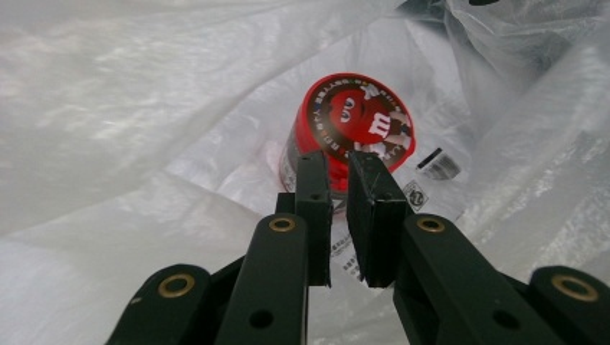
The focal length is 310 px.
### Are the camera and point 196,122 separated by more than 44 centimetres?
no

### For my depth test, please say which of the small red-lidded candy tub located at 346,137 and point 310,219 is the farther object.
the small red-lidded candy tub located at 346,137

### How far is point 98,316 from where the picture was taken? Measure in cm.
around 16.8 centimetres

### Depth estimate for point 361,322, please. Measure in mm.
around 195 millimetres

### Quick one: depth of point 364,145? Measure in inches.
around 6.2 inches

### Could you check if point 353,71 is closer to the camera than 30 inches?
yes

